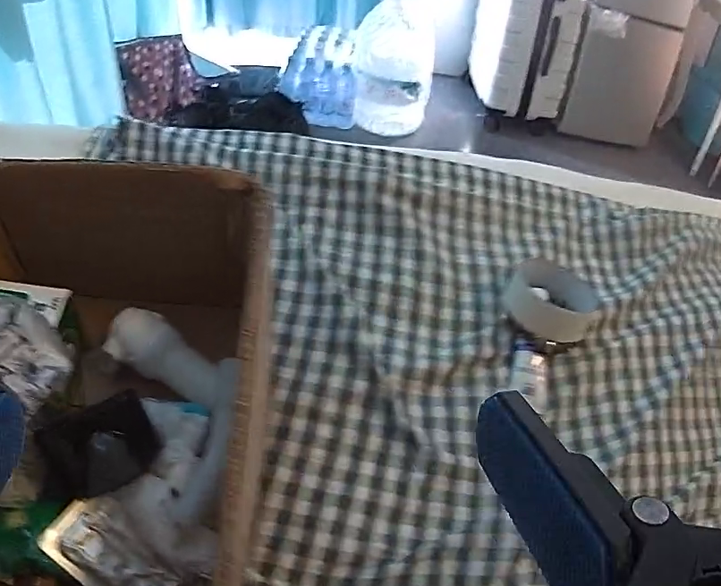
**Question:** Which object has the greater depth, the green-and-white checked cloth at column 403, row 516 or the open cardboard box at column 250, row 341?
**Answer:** the green-and-white checked cloth

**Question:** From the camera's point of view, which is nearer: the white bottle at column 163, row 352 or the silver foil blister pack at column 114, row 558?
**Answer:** the silver foil blister pack

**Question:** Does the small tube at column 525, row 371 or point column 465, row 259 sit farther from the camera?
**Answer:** point column 465, row 259

